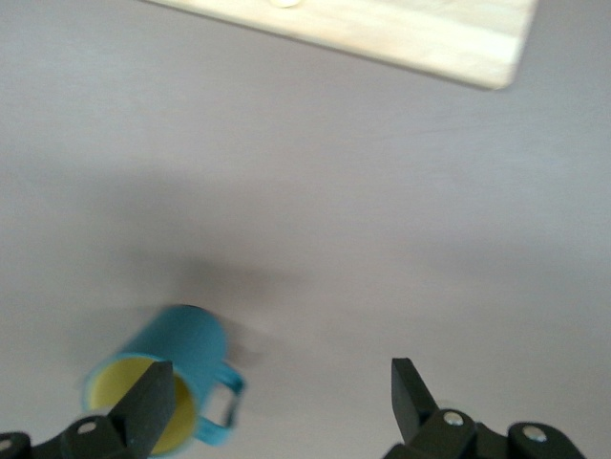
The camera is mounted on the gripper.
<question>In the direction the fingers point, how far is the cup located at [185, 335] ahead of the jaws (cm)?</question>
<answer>11.7 centimetres</answer>
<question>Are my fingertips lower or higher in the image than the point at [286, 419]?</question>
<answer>Higher</answer>
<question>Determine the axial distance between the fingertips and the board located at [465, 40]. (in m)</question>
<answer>0.144 metres</answer>
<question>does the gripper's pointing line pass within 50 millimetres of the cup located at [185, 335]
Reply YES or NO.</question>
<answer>NO</answer>
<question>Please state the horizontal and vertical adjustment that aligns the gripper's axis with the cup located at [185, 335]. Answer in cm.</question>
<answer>Left 8.2 centimetres; down 3.4 centimetres</answer>
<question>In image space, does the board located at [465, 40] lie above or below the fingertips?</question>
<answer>Above</answer>
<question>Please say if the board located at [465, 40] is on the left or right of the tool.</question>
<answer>Right</answer>
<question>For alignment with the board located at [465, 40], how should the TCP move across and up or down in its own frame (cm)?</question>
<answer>Right 13.5 centimetres; up 19.3 centimetres</answer>
